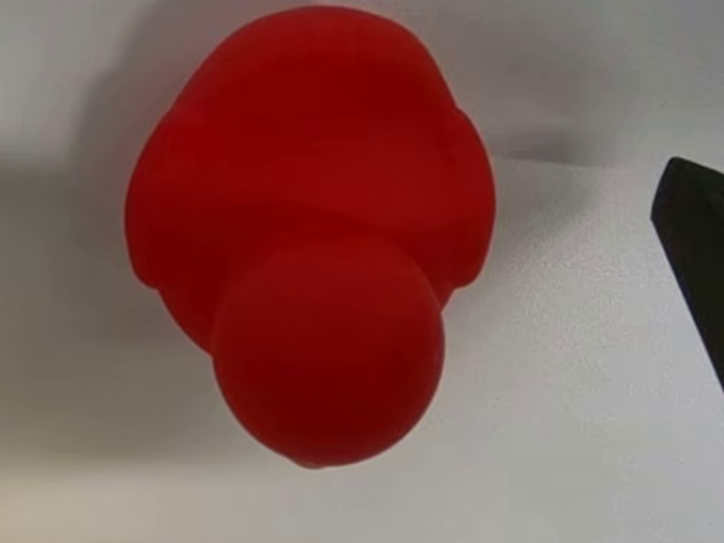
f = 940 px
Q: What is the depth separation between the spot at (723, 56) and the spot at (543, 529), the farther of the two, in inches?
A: 1.3 in
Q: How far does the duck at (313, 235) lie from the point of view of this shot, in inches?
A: 4.2 in
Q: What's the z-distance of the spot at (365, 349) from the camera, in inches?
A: 4.1 in
